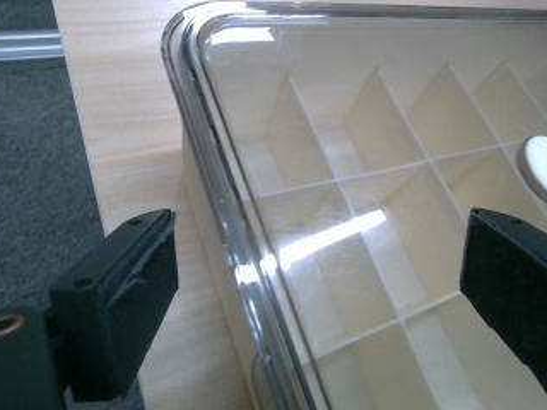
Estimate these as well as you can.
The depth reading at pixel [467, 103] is 22 cm.
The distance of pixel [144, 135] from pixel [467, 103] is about 19 cm.
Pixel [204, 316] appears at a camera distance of 17 cm.
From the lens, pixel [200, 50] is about 14 cm away.
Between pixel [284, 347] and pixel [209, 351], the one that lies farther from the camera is pixel [209, 351].
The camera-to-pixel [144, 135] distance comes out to 20 cm.
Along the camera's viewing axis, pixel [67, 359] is 6 cm out.
